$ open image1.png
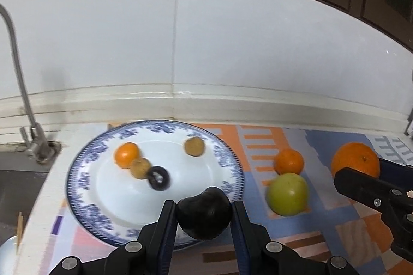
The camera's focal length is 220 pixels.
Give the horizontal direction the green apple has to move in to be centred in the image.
left

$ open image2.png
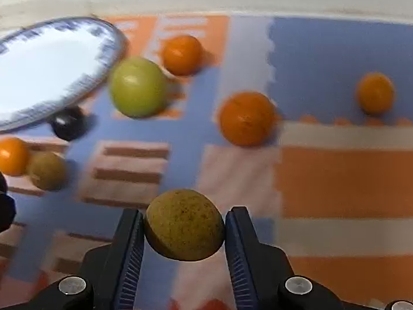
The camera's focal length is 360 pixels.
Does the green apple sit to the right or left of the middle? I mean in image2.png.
left

